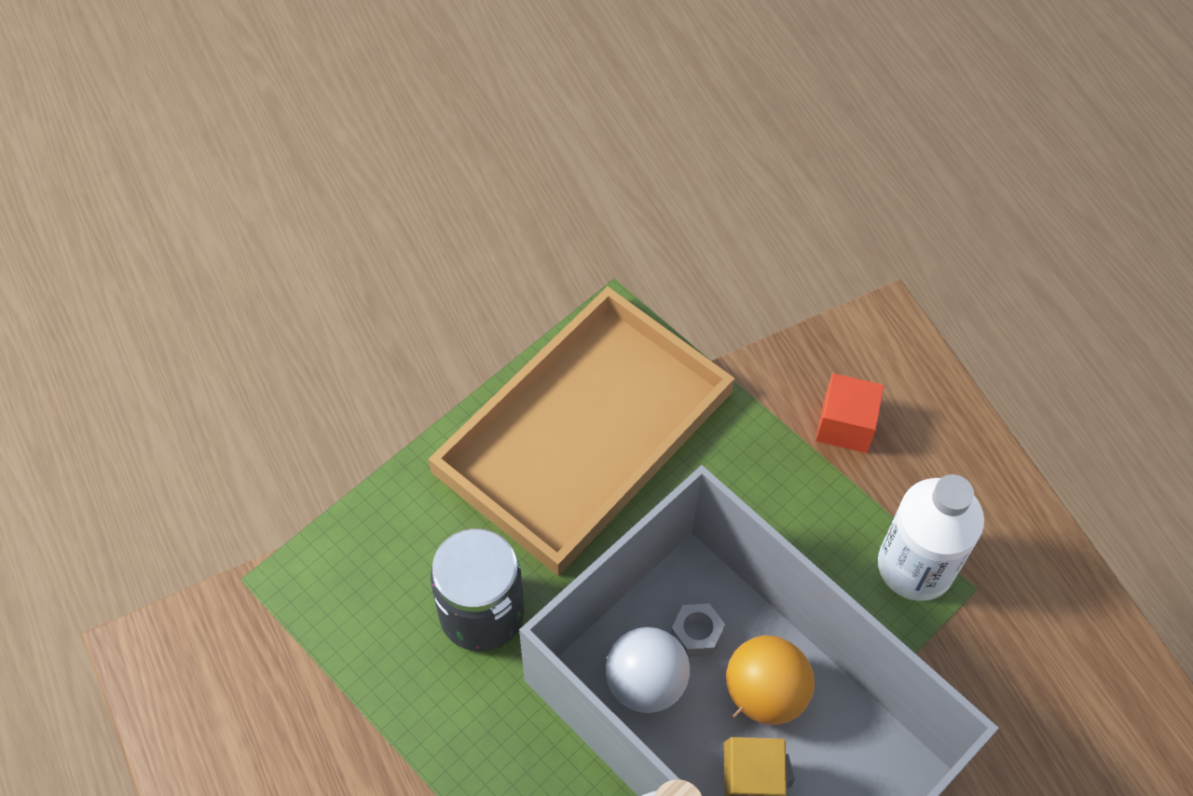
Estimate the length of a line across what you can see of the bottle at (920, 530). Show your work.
Physical span ≈ 6.5 cm
Edges: (893, 517), (968, 555)
Span in the image = √((968 - 893)² + (555 - 517)²) = 84 px
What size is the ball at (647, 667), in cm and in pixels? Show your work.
Physical span ≈ 6.5 cm
Edges: (647, 627), (647, 712)
Span in the image = 712 - 627 = 85 px
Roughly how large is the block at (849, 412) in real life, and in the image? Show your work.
Physical span ≈ 6.2 cm
Edges: (842, 446), (858, 379)
Span in the image = √((858 - 842)² + (446 - 379)²) = 69 px
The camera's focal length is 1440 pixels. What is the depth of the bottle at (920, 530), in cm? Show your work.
Distance = focal length × physical span / span in the image = 1440 × 6.5 / 84 = 111.4 cm
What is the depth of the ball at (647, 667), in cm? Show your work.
Distance = focal length × physical span / span in the image = 1440 × 6.5 / 85 = 110.1 cm
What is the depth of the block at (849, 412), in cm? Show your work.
Distance = focal length × physical span / span in the image = 1440 × 6.2 / 69 = 129.4 cm
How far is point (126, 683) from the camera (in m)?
1.19
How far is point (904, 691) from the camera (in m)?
1.13
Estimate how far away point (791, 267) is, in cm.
252.1
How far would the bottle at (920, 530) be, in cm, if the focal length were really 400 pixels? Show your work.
Distance = focal length × physical span / span in the image = 400 × 6.5 / 84 = 31.0 cm
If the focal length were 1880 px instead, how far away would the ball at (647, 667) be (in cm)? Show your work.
Distance = focal length × physical span / span in the image = 1880 × 6.5 / 85 = 143.8 cm
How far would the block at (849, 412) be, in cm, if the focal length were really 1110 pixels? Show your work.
Distance = focal length × physical span / span in the image = 1110 × 6.2 / 69 = 99.7 cm
